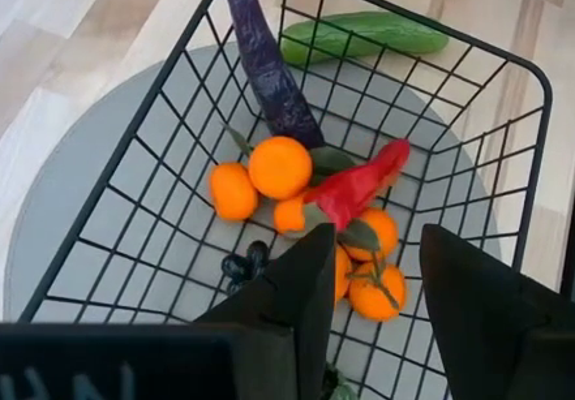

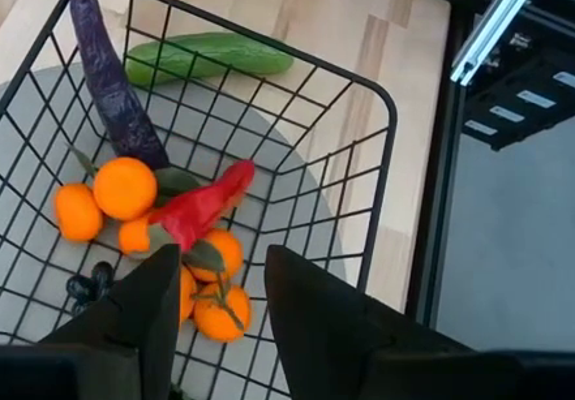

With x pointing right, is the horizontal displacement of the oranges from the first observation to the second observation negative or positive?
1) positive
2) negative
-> 2) negative
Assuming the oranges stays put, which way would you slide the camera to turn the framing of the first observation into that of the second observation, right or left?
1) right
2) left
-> 1) right
